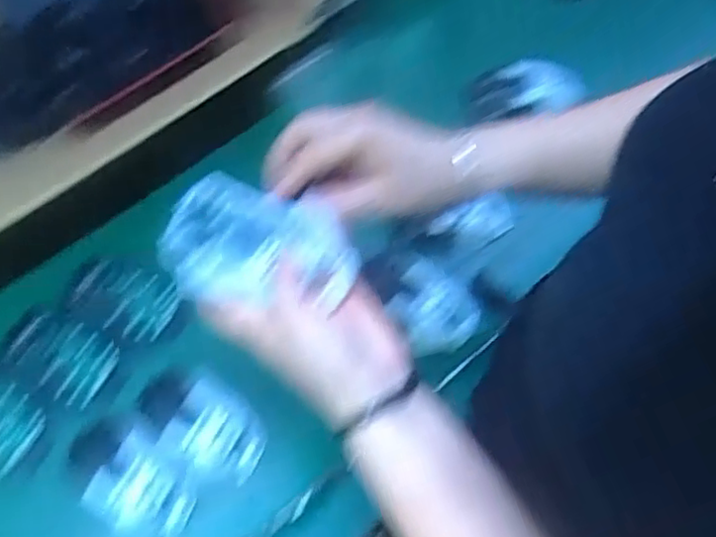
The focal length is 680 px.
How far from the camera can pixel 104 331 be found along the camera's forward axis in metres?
0.616

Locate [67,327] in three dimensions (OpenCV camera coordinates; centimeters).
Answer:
(-26.6, 5.4, 61.1)

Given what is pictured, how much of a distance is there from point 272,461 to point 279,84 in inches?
15.12

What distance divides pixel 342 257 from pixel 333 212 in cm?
2.9

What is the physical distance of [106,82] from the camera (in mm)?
651

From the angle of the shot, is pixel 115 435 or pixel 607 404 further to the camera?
pixel 115 435

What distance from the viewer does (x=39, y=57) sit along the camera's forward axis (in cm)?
62.0

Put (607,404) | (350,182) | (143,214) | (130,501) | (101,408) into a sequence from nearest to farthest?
1. (607,404)
2. (350,182)
3. (130,501)
4. (101,408)
5. (143,214)

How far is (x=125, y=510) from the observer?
1.785 feet

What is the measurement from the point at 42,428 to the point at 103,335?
96 mm

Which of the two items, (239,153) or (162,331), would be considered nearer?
(162,331)

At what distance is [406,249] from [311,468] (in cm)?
21.1

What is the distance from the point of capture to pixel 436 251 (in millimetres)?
645

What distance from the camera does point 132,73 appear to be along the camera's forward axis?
67.1 cm

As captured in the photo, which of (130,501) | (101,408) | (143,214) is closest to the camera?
(130,501)

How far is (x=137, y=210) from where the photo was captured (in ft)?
2.293

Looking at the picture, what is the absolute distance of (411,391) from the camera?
0.380 meters

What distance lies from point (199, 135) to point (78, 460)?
1.061 ft

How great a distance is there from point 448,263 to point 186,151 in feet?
0.926

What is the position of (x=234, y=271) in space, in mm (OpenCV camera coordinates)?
(-78, 2, 428)

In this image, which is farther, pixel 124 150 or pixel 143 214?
pixel 143 214

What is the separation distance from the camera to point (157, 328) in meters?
0.626

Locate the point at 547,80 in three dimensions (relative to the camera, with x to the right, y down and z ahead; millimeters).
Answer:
(203, -202, 749)
